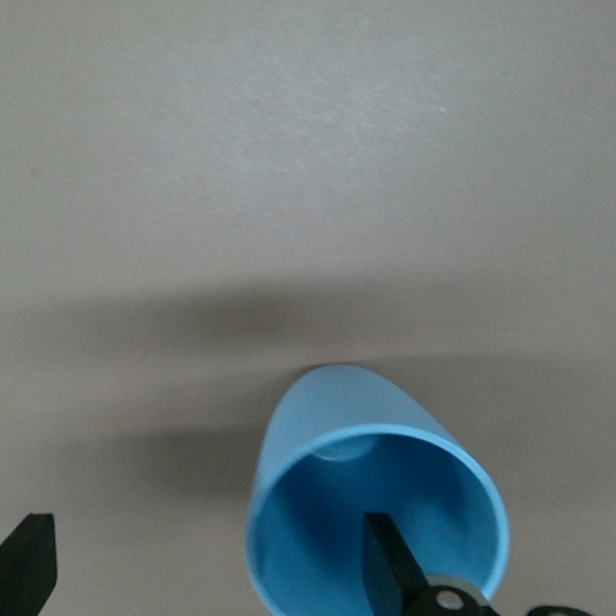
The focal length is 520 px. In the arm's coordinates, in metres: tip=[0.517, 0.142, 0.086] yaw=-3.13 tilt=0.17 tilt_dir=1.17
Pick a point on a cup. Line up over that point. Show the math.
Cup: pixel (326, 524)
Going straight down, the gripper lands at: (233, 412)
Offset right in the image ~ 0.042 m
Offset up in the image ~ -0.031 m
Image right, in the arm's axes = (cos(yaw), sin(yaw)) = (cos(-3.13), sin(-3.13)) = (-1.000, -0.012)
Image up, in the arm's axes = (-sin(yaw), cos(yaw)) = (0.012, -1.000)
Move = offset right * image right + offset up * image up = 0.042 * (-1.000, -0.012) + (-0.031) * (0.012, -1.000) = (-0.042, 0.030) m
Target = tip + move = (0.517, 0.142) + (-0.042, 0.030) = (0.475, 0.172) m
Distance to move = sqrt((-0.042)**2 + 0.030**2) = 0.052 m
Already lined up (within 0.02 m)? 0.052 >= 0.02, so no
